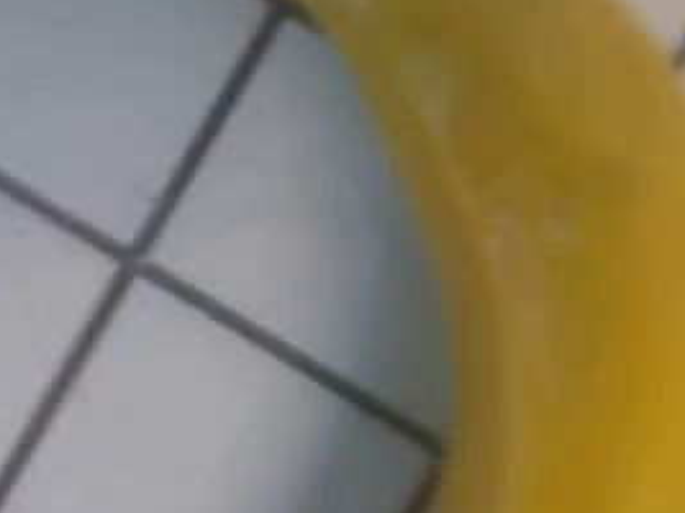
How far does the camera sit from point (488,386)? Around 8.1 in.
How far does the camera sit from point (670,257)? Around 8.0 in.
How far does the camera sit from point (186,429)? Around 9.2 in.
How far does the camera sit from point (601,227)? Around 8.0 in.
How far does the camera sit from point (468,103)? Around 8.1 in.
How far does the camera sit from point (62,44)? Around 9.2 in.
